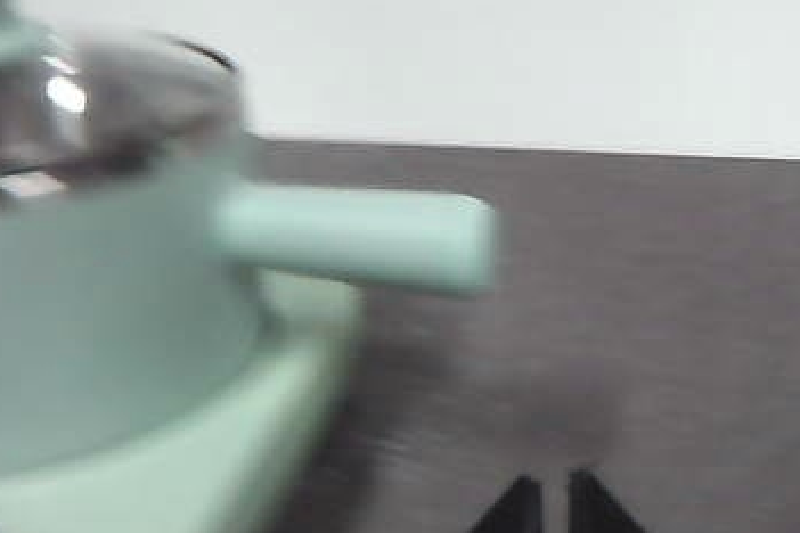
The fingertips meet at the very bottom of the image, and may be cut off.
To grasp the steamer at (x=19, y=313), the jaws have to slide left.
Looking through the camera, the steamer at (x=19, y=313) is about 27.8 centimeters away.
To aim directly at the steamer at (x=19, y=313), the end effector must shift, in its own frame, down.
